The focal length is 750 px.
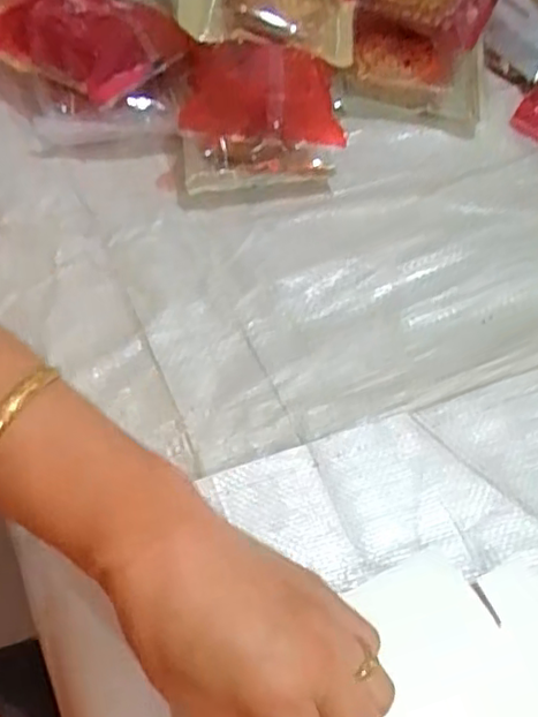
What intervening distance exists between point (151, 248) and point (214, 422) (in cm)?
14.1

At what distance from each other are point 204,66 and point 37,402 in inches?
12.88

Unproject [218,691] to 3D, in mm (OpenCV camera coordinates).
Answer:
(-19, 127, 274)

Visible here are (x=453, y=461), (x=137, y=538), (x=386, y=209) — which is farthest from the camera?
(x=386, y=209)

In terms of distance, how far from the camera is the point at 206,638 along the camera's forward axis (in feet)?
0.895

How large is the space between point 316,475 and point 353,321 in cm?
11.2

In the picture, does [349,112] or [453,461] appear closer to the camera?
[453,461]

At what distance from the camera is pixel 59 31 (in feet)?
1.769

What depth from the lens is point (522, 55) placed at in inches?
23.41

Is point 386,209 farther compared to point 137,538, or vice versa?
point 386,209

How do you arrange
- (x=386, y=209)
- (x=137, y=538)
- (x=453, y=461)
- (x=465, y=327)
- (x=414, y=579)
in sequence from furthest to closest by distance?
(x=386, y=209), (x=465, y=327), (x=453, y=461), (x=414, y=579), (x=137, y=538)

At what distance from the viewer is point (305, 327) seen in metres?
0.482

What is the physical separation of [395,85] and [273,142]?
0.114 m

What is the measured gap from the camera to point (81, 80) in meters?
0.533

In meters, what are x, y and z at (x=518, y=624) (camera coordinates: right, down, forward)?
(0.128, 0.136, 0.368)

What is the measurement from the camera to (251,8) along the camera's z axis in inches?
21.22

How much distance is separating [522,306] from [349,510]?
182 mm

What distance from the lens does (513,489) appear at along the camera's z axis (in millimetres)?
420

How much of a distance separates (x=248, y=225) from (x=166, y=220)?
5.6 cm

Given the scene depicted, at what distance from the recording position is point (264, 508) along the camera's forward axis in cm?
40.8

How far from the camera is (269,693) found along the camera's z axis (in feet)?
0.877

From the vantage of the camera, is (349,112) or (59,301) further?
(349,112)

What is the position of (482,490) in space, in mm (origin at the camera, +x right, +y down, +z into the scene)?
(122, 76, 420)
